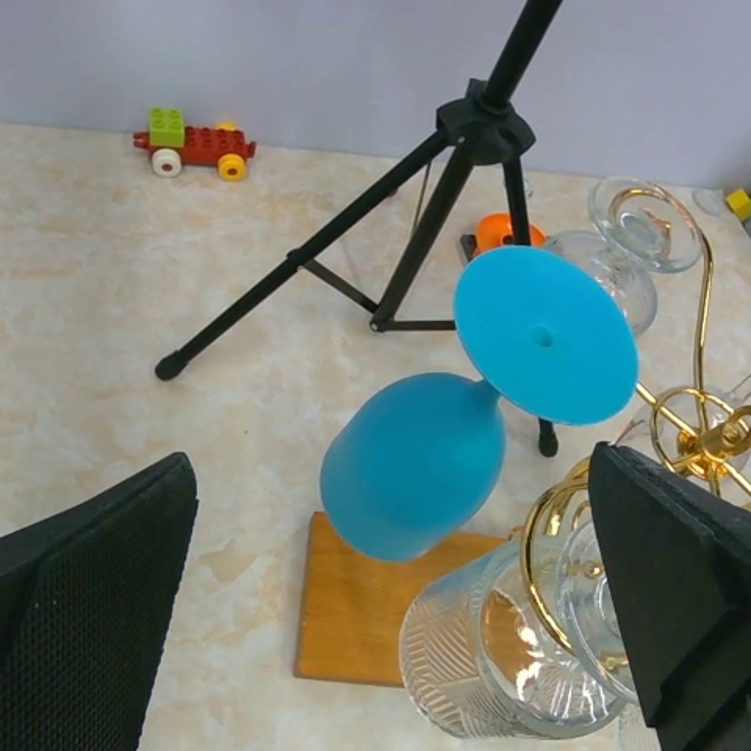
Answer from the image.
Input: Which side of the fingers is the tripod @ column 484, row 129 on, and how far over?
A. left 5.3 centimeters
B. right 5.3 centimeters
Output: B
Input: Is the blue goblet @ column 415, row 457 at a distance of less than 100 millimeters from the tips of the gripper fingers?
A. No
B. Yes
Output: A
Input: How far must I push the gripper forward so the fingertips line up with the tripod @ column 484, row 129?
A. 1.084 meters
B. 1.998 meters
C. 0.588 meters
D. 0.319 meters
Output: D
